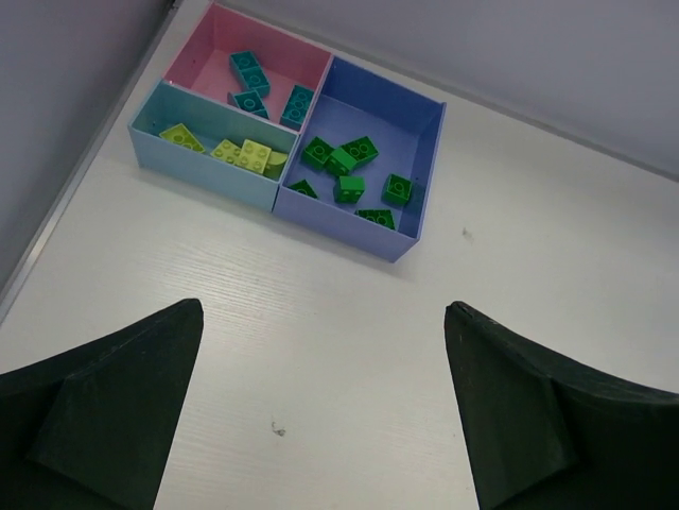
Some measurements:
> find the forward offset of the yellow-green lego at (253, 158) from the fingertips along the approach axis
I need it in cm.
30.6
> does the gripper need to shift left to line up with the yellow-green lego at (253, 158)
Yes
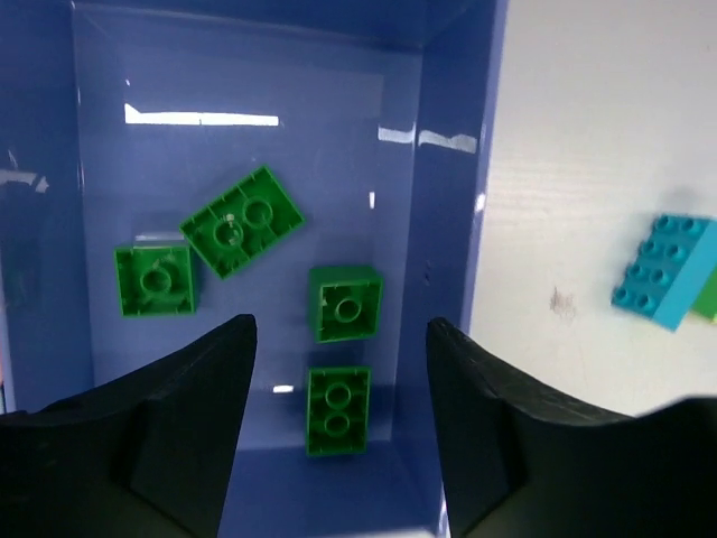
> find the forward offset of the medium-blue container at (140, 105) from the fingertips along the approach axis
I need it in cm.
10.0
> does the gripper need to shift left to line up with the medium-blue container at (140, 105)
Yes
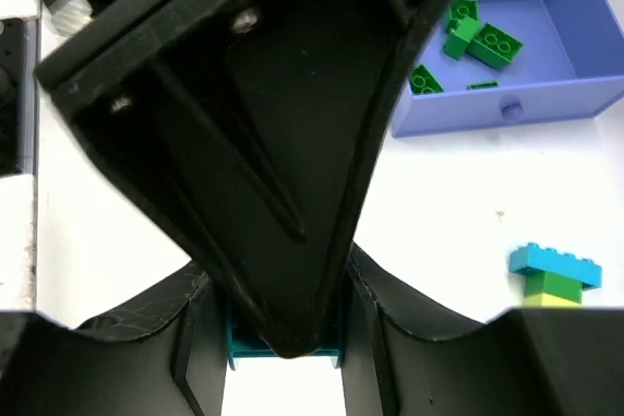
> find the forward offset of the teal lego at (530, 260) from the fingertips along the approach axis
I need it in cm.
10.9
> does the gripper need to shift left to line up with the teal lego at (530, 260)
No
